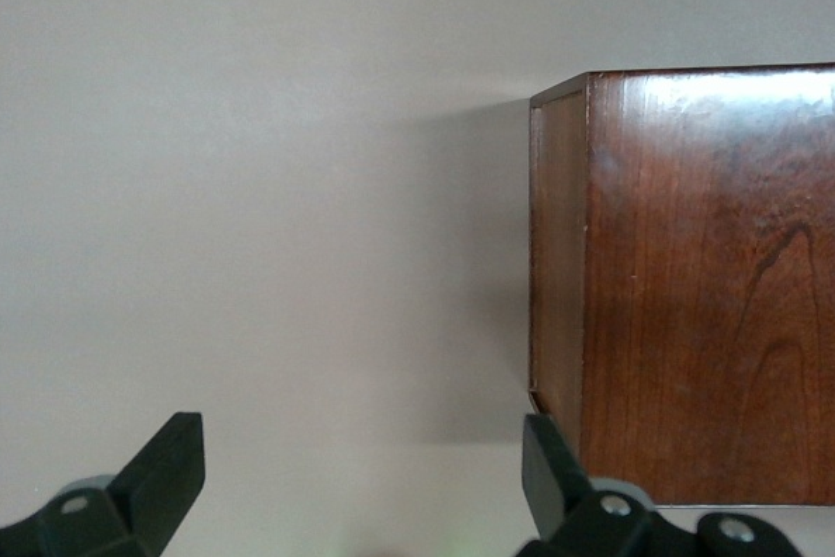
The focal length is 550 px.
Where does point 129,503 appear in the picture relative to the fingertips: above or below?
below

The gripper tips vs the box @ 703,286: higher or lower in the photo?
lower

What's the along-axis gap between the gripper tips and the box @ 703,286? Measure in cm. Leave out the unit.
24.3

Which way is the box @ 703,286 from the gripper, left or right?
right

